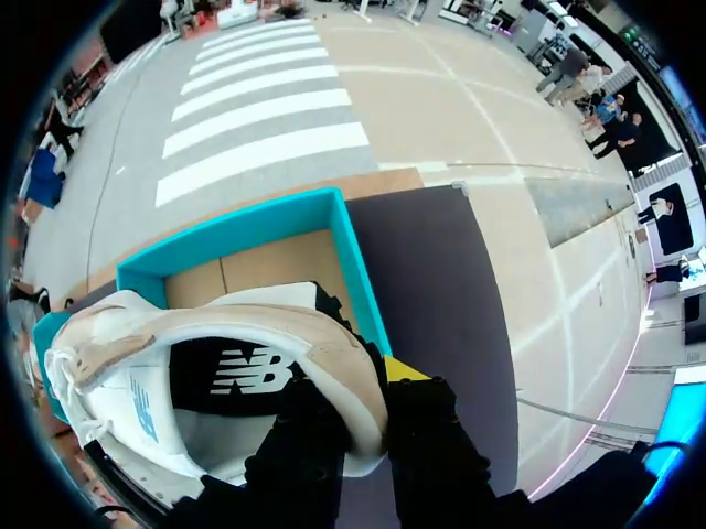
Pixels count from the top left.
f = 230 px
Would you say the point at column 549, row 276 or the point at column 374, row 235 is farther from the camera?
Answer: the point at column 549, row 276
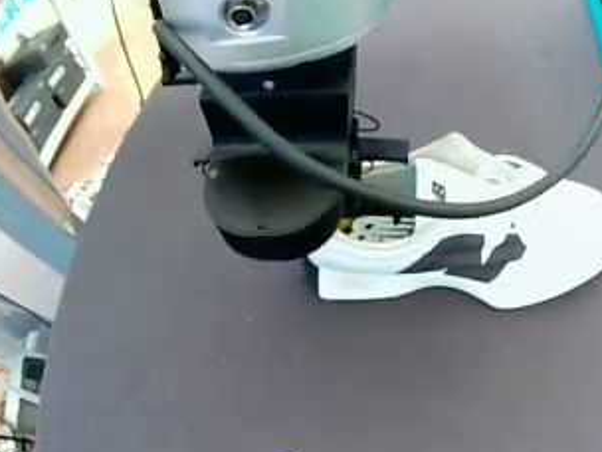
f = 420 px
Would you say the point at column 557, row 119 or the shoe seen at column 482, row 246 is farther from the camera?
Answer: the point at column 557, row 119
